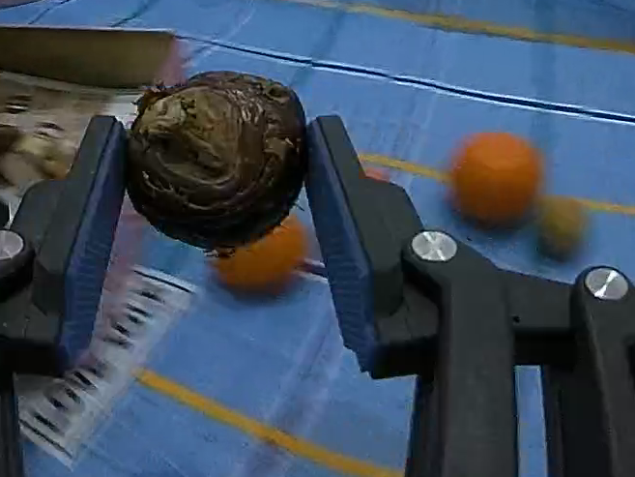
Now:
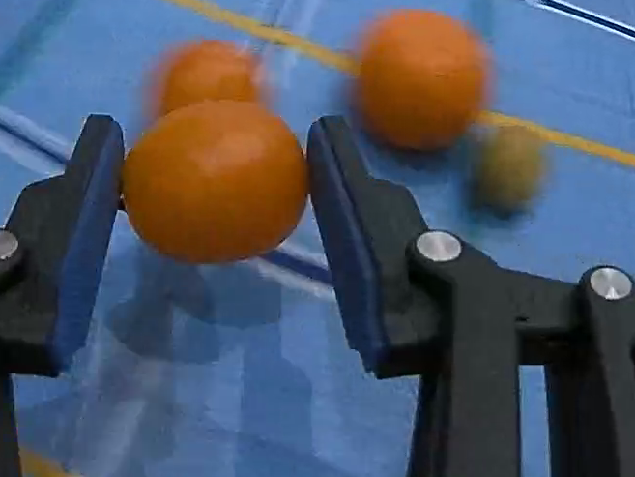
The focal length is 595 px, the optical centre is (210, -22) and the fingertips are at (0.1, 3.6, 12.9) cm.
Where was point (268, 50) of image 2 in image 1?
[393, 175]
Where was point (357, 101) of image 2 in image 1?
[452, 199]
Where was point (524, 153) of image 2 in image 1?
[567, 216]
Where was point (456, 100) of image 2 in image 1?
[518, 188]
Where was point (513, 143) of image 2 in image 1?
[559, 211]
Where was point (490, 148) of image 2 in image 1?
[546, 219]
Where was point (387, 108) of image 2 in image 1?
[470, 202]
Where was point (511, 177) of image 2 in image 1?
[562, 236]
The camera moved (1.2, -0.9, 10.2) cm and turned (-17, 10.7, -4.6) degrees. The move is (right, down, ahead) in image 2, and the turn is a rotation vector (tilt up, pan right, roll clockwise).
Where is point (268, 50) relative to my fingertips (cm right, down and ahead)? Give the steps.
In image 1: (393, 175)
Lens distortion: too large to triangulate
Depth ≈ 20.6 cm
Right of the camera = (x − centre x) × depth / focal length = (268 − 210) × 20.6 / 595 = 2.0 cm
Down from the camera = (y − centre y) × depth / focal length = (50 − (-22)) × 20.6 / 595 = 2.5 cm
From the fingertips = (right, down, depth) − fingertips = (2.0, 2.5, 20.6) − (0.1, 3.6, 12.9) = (1.9, -1.1, 7.7) cm
Between the fingers? no
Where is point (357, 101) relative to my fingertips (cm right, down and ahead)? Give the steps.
In image 1: (452, 199)
Lens distortion: too large to triangulate
Depth ≈ 18.2 cm
Right of the camera ≈ 4.7 cm
Down from the camera ≈ 3.9 cm
From the fingertips = (right, down, depth) − fingertips = (4.7, 3.9, 18.2) − (0.1, 3.6, 12.9) = (4.6, 0.3, 5.3) cm
Between the fingers? no
